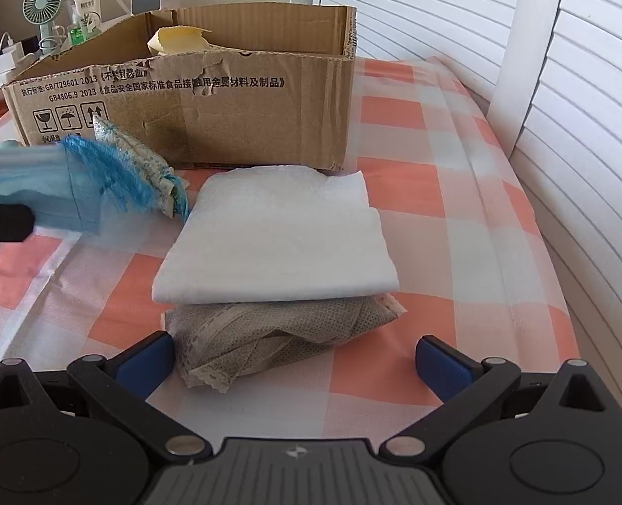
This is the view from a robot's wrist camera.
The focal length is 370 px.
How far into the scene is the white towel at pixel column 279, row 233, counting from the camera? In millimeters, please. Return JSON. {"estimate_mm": 155}
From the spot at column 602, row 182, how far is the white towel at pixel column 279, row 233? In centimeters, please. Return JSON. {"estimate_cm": 26.4}
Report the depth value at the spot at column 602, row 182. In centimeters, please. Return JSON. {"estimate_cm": 22.8}
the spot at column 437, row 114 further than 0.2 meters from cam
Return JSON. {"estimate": true}
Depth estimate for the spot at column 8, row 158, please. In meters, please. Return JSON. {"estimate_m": 0.132}
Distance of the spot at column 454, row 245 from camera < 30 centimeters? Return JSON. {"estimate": true}
